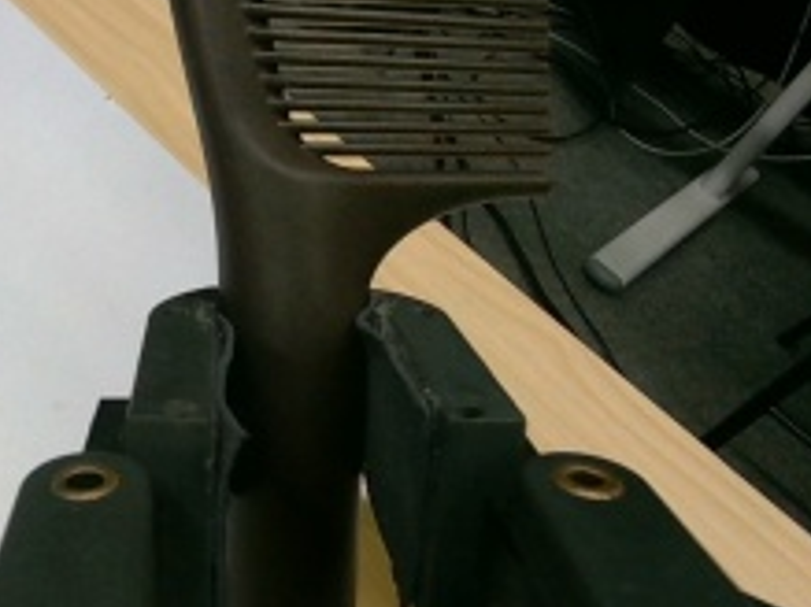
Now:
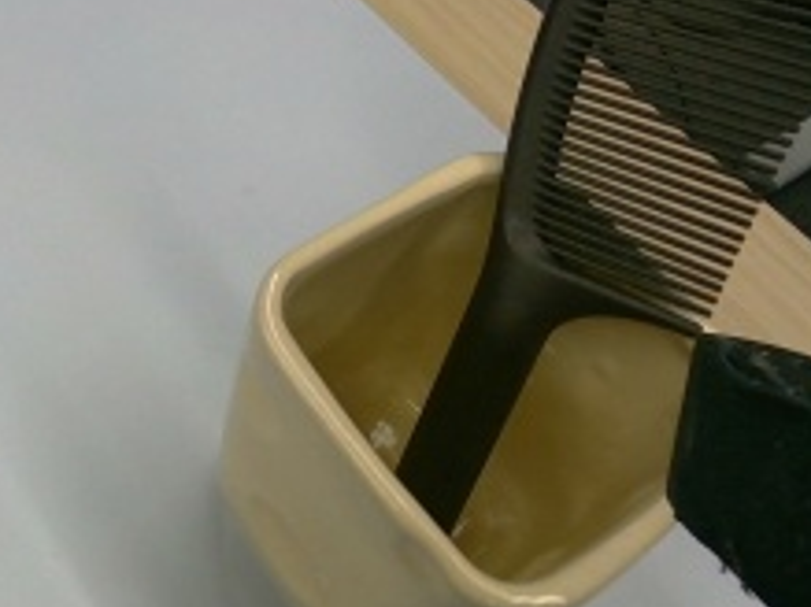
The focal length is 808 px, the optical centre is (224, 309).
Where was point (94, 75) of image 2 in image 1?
out of view
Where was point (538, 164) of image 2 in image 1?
moved
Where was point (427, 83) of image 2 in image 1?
hidden
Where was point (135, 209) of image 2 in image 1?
out of view
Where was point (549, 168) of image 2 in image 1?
moved
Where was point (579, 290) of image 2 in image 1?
moved
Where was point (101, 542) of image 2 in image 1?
out of view
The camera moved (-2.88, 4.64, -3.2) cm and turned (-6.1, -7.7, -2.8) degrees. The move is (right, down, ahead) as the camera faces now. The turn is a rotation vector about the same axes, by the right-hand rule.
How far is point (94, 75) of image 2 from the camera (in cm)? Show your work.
Match in image 1: out of view, so can't triangulate
Depth ≈ 33.2 cm
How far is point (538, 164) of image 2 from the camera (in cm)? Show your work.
Match in image 1: it moved, so can't triangulate
Depth ≈ 16.7 cm
